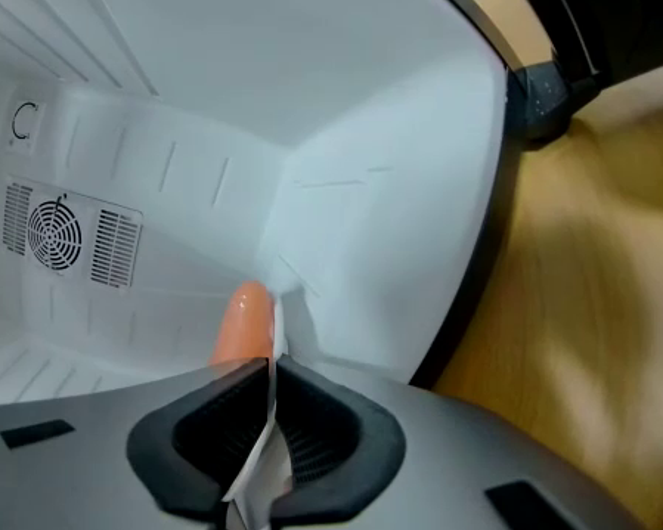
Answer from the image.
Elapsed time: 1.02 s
Query: is pixel (285, 371) closer than 0.12 m to the camera
Return a boolean.
Result: True
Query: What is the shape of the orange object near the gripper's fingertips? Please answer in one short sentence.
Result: The orange object is elongated with a rounded end.
Query: what's the real distance pixel (117, 225) to the fan vent at pixel (71, 236)
Roughly is fine.
Result: 0.06 m.
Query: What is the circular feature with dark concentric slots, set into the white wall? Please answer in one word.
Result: Vent
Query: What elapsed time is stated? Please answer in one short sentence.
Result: The stated elapsed time is 1.02 s.
Query: How far are pixel (108, 225) and pixel (180, 73) from each other? Roughly is fine.
Result: 0.17 m.
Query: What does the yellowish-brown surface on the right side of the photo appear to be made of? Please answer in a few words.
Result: Wood or a wood-like material
